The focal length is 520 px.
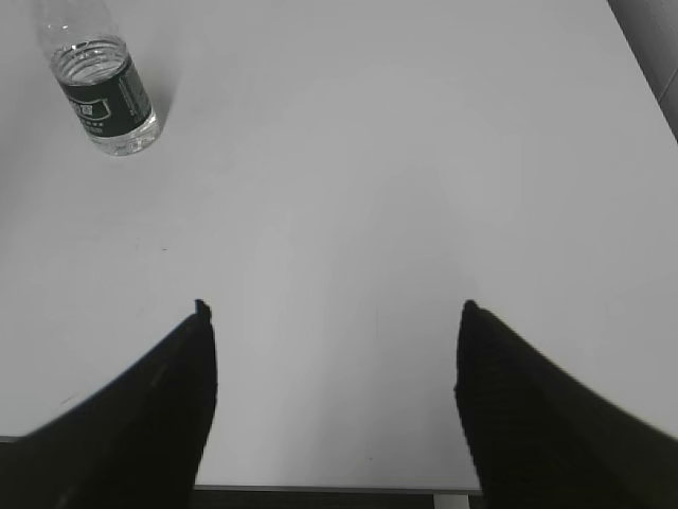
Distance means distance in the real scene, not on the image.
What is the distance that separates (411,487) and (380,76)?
14.74 inches

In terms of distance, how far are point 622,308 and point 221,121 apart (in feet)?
1.197

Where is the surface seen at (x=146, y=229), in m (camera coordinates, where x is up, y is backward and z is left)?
(0.005, -0.410, 0.153)

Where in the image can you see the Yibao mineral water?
[101,85]

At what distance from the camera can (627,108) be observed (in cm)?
48.9

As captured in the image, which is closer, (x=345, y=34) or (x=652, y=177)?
(x=652, y=177)

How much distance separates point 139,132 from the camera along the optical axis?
44.5 centimetres

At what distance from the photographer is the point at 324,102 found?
1.638 feet

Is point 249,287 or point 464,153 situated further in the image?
point 464,153

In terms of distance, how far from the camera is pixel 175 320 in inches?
14.28

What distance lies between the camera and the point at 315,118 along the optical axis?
0.485 metres

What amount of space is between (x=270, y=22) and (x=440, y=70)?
198 mm

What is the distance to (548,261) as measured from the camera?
38.9cm

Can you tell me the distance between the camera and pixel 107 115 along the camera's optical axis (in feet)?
1.370

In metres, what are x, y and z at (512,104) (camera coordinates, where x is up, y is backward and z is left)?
(0.124, -0.494, -0.161)

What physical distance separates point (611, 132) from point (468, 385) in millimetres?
436

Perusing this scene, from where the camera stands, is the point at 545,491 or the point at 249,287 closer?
the point at 545,491

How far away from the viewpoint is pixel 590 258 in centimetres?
39.1
